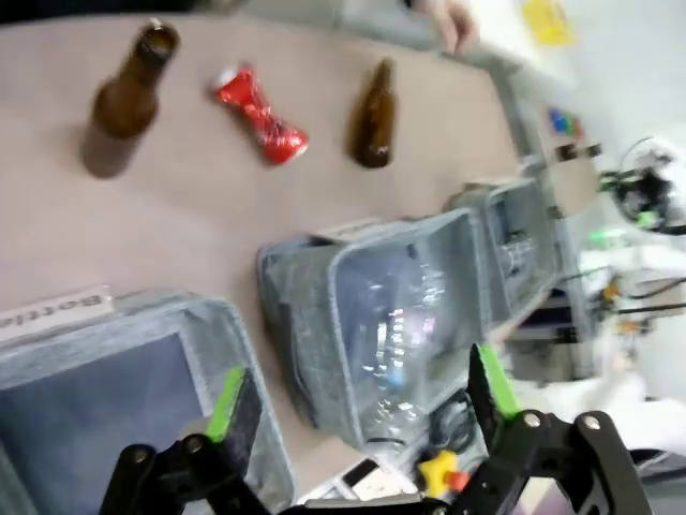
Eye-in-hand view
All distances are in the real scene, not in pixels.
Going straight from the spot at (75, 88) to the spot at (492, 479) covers 43.4 cm.
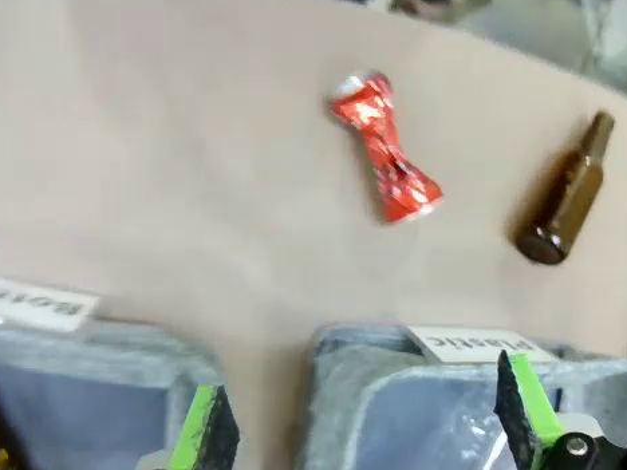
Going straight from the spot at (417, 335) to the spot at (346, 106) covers 19.1 cm.
